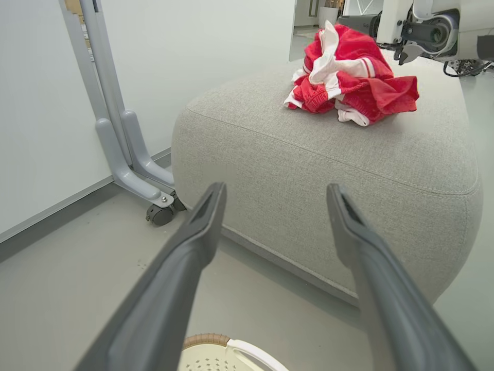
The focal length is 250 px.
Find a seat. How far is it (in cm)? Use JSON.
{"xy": [341, 170], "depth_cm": 35.6}
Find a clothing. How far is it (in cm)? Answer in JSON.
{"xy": [351, 78], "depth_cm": 38.7}
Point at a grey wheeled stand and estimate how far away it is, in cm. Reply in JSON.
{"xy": [119, 139], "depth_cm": 66.2}
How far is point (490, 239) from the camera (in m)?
0.72
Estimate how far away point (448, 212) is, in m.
0.32
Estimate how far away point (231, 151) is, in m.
0.43
